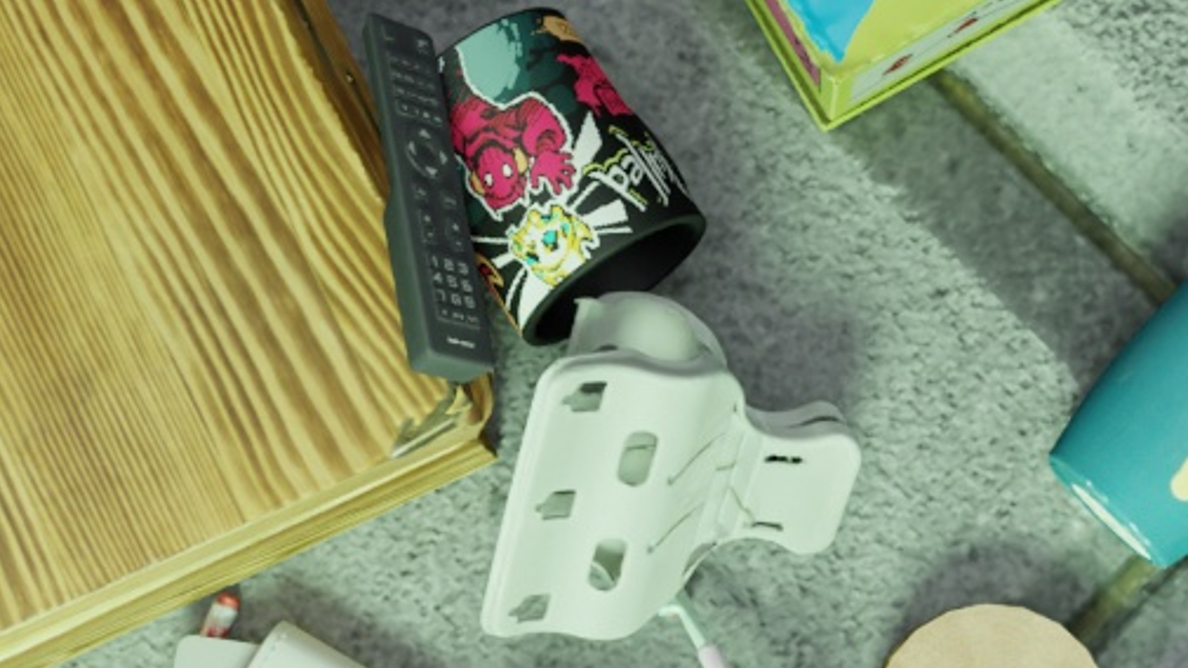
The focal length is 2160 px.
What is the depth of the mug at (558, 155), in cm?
82.9
